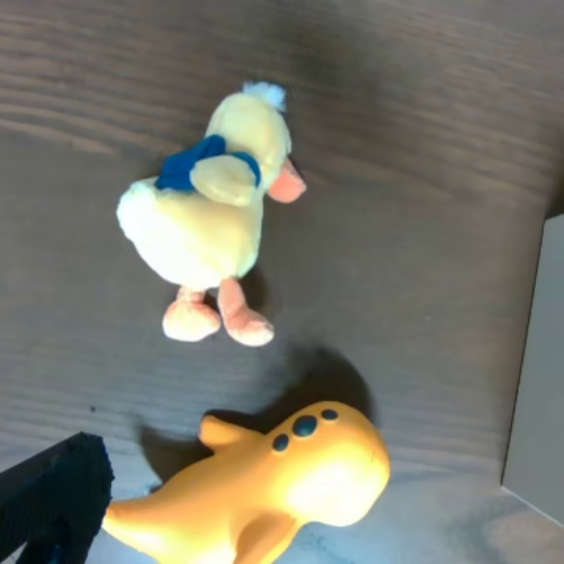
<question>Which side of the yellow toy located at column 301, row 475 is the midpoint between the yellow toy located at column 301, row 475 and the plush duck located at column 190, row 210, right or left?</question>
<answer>left</answer>
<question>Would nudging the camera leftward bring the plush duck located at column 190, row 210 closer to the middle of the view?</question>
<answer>yes</answer>
